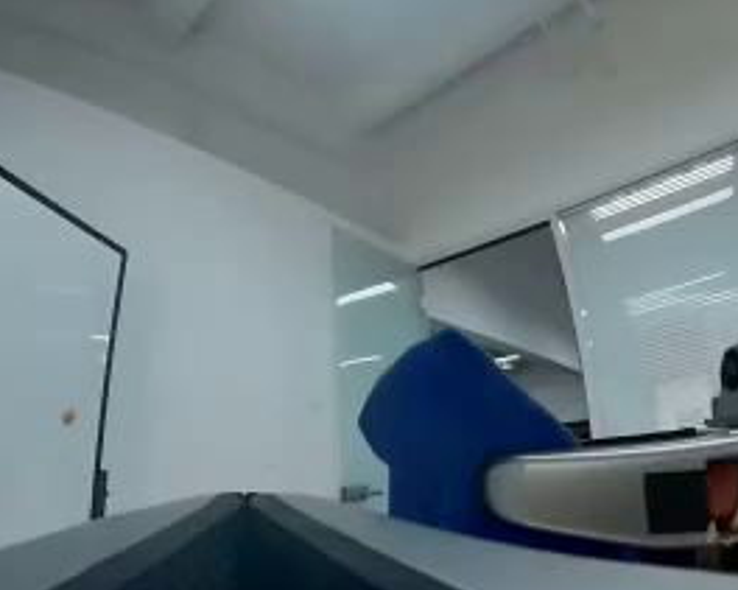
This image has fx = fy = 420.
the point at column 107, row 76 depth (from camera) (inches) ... 63
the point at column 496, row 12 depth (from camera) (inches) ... 85
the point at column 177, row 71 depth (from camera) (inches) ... 76
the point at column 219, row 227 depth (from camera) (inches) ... 75
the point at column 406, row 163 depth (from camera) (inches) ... 126
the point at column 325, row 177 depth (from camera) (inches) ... 110
